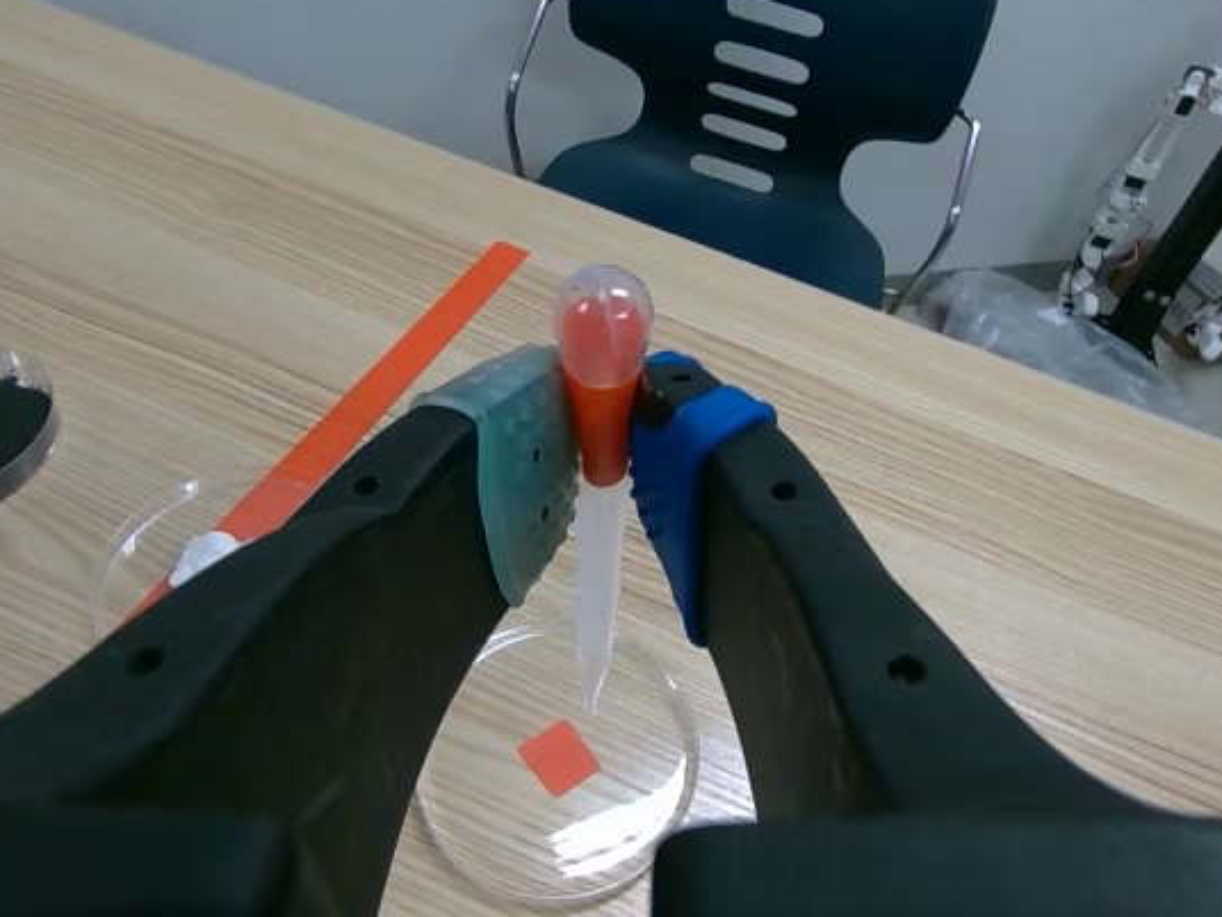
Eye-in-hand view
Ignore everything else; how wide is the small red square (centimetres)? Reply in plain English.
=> I'd say 1.8 cm.
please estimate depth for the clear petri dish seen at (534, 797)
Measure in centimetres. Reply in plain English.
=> Estimated at 28.1 cm.
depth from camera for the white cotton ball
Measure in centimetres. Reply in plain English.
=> Roughly 30.3 cm.
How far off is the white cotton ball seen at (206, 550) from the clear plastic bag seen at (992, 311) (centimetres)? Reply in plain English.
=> Somewhere around 150.8 cm.
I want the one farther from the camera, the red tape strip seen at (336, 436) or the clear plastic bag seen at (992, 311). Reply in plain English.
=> Looks like the clear plastic bag.
